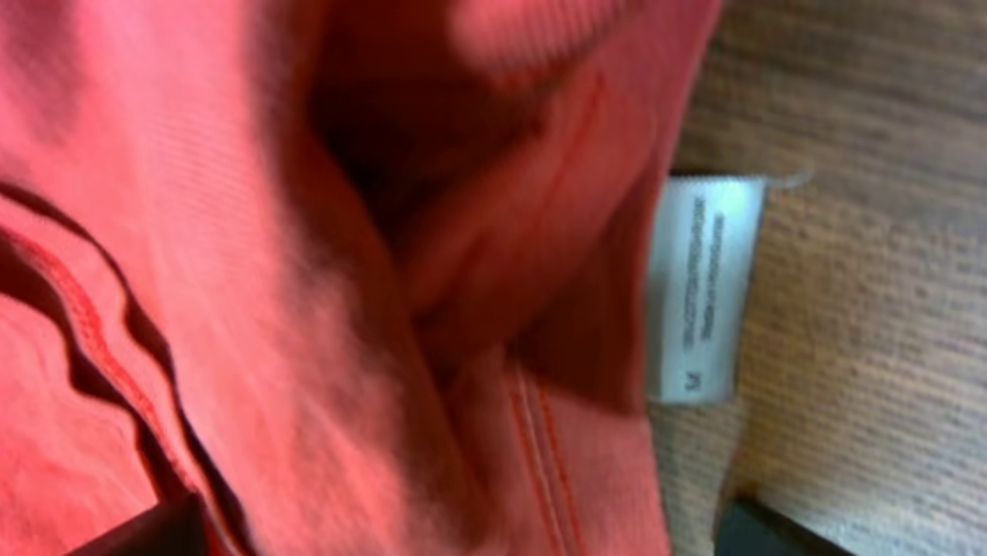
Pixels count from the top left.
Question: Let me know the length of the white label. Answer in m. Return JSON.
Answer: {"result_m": 0.034}

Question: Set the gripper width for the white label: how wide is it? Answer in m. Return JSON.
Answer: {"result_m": 0.014}

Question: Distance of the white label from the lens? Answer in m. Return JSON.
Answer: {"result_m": 0.081}

